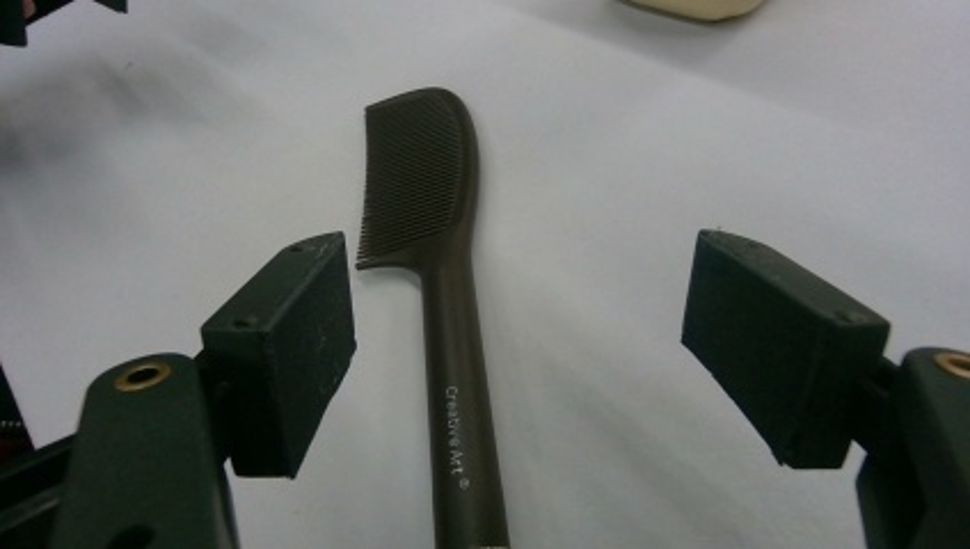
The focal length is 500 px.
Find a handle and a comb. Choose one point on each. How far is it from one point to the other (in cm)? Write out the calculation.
Handle: at (470, 504), depth: about 12.2 cm
Comb: at (422, 149), depth: about 21.9 cm
Offset in the image plane: about 11.4 cm
Depth offset = 21.9 - 12.2 = 9.7 cm
Total distance = sqrt(offset in the image plane^2 + depth offset^2) = sqrt(11.4^2 + 9.7^2) = 15.0 cm
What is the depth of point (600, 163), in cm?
20.3
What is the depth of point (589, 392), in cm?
15.3
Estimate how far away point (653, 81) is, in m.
0.22
